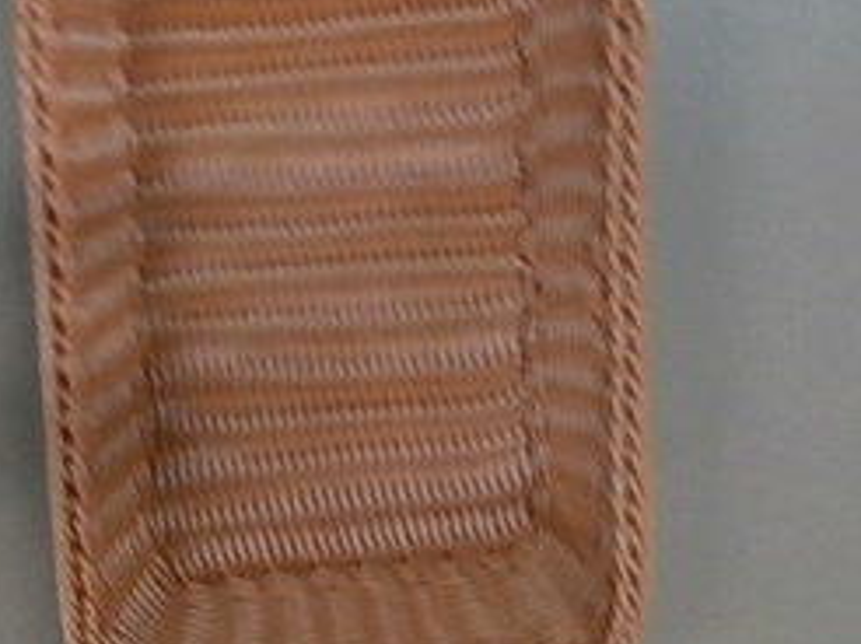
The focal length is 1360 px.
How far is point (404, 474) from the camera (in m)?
0.61
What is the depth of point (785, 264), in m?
0.60
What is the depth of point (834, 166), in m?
0.59
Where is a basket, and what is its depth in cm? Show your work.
Pixel: (334, 106)
Endpoints: (39, 307), (643, 266)
Size in pixels = sqrt((643 - 39)^2 + (307 - 266)^2) = 605 px
Real size ≈ 24.1 cm
Depth = focal length * real size / size in pixels = 1360 * 24.1 / 605 = 54.2 cm
